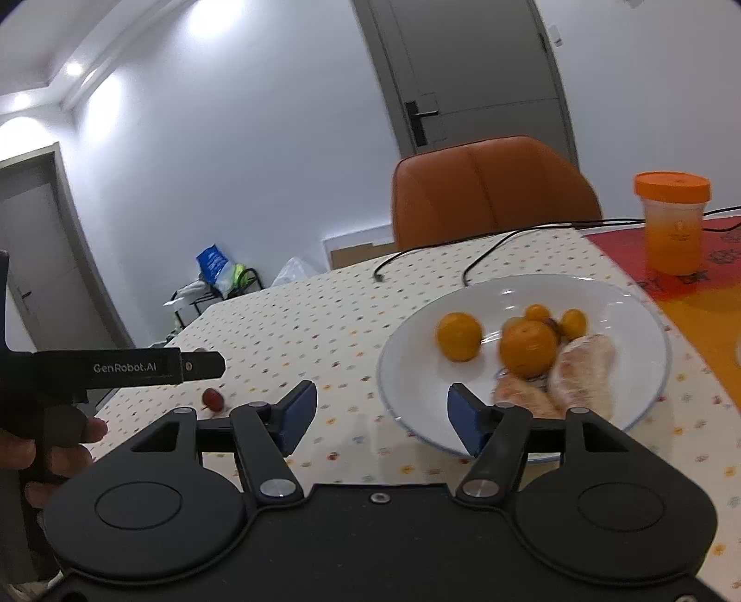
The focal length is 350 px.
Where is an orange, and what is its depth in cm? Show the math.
Position in the image: (459, 331)
Edges: (459, 312), (459, 361)
Apparent span = 361 - 312 = 49 px
True span ~ 3.9 cm
Depth = focal length * true span / apparent span = 350 * 3.9 / 49 = 27.9 cm
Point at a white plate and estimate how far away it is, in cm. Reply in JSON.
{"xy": [415, 375], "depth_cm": 25.7}
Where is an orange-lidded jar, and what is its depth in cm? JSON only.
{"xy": [662, 199], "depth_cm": 26.1}
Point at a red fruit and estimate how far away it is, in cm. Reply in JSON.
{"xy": [212, 398], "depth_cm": 30.6}
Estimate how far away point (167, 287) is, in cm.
218.6
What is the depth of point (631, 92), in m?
0.748
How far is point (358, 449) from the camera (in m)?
0.227
